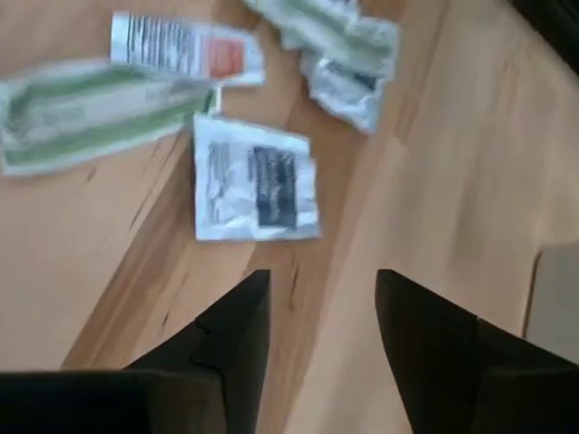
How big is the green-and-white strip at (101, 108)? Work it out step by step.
Real span ≈ 7.4 cm
Opposite edges: (1, 127), (211, 89)
Span in the image = sqrt((211 - 1)^2 + (127 - 89)^2) = 213 px
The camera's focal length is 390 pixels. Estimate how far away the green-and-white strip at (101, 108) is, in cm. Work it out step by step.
Depth = focal length * real span / span in the image = 390 * 7.4 / 213 = 13.5 cm
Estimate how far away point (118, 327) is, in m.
0.14
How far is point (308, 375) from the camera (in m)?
0.17
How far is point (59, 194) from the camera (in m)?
0.13
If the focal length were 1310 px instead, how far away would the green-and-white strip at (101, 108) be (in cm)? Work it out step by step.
Depth = focal length * real span / span in the image = 1310 * 7.4 / 213 = 45.5 cm
